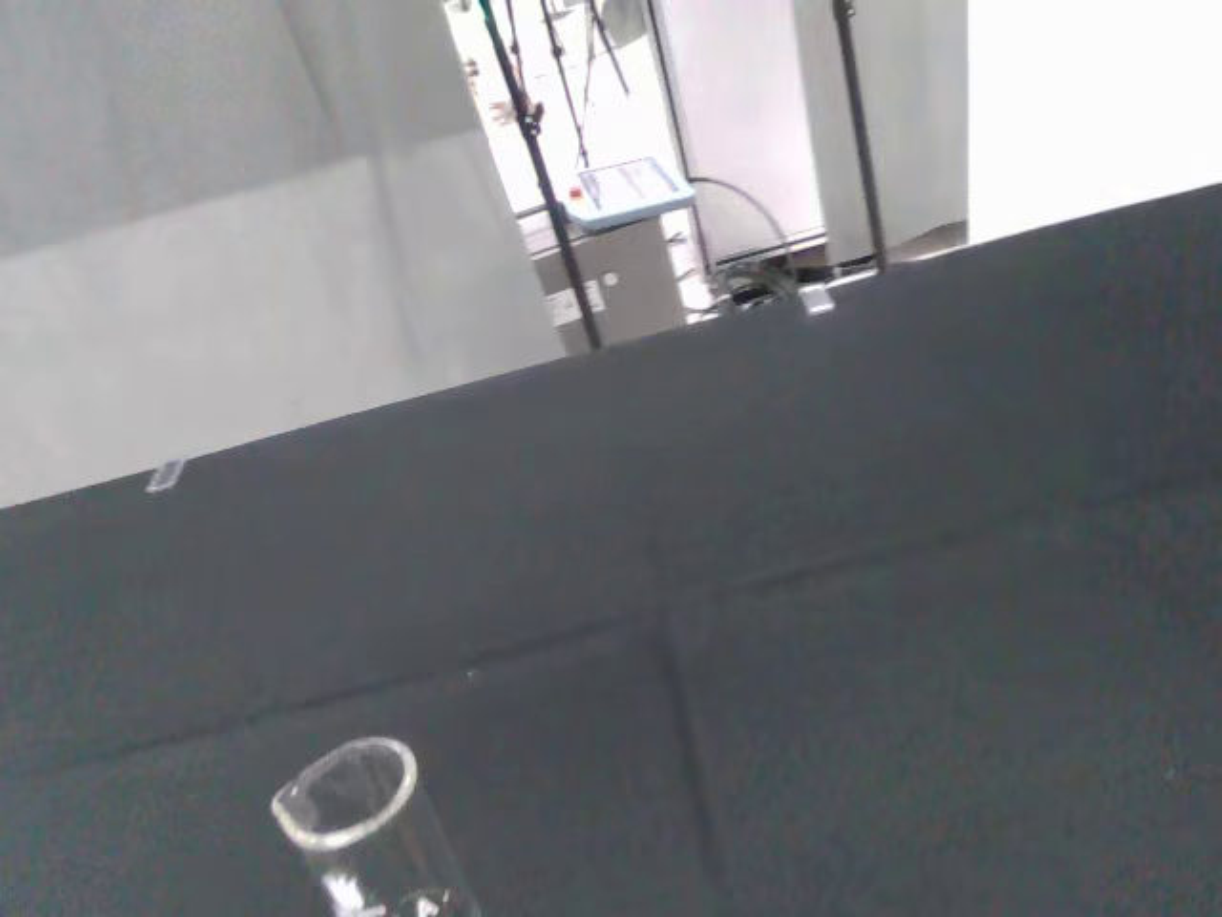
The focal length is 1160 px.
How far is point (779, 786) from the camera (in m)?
0.469
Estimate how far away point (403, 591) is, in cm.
66.1
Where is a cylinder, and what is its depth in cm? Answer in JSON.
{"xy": [346, 795], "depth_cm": 24.0}
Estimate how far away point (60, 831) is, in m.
0.557
